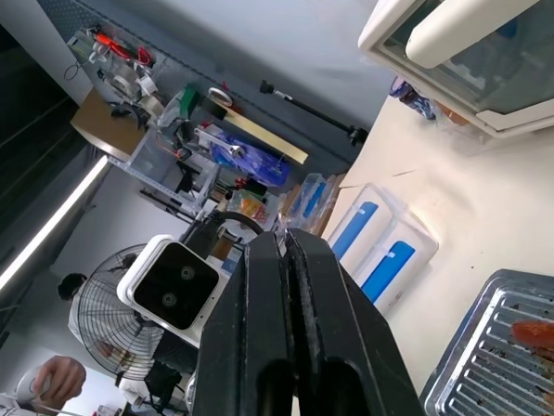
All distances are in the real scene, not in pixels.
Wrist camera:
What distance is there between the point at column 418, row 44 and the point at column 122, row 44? 138cm
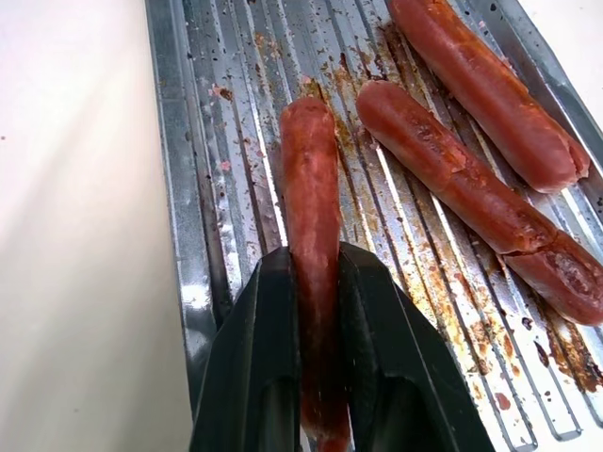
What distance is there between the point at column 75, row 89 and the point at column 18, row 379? 9cm
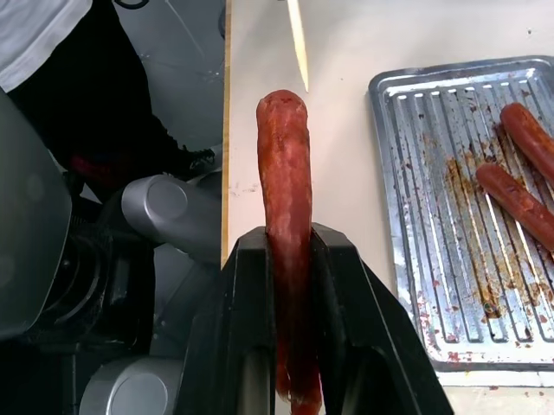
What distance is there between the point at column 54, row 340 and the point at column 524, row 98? 45cm
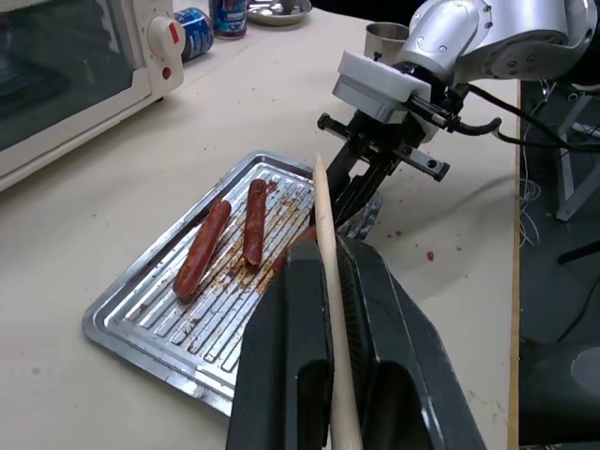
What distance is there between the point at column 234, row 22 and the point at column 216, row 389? 56cm
